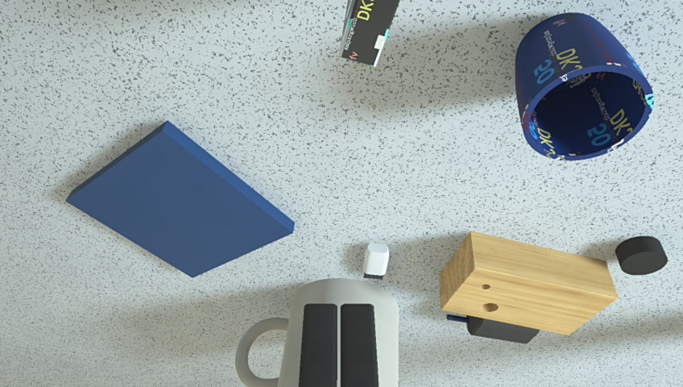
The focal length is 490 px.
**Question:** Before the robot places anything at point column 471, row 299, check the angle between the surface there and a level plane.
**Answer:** 0 deg.

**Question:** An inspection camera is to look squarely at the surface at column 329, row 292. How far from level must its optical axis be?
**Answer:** 0 deg.

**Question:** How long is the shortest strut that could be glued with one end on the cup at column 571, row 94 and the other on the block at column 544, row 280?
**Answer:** 11.0 cm.

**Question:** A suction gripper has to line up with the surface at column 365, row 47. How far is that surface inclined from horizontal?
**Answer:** 0 deg.

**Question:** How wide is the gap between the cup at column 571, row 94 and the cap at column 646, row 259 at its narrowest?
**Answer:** 13.2 cm.

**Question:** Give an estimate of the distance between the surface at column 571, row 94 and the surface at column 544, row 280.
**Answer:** 13.0 cm.

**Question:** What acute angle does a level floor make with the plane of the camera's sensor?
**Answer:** 48 deg.

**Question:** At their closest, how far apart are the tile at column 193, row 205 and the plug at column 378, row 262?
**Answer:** 5.2 cm.

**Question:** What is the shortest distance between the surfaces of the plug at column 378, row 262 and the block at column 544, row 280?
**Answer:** 4.0 cm.

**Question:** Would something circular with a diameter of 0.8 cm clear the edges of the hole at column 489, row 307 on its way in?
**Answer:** Yes.

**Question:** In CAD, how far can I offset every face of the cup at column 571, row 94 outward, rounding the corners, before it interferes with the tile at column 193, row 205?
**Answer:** 16.5 cm.

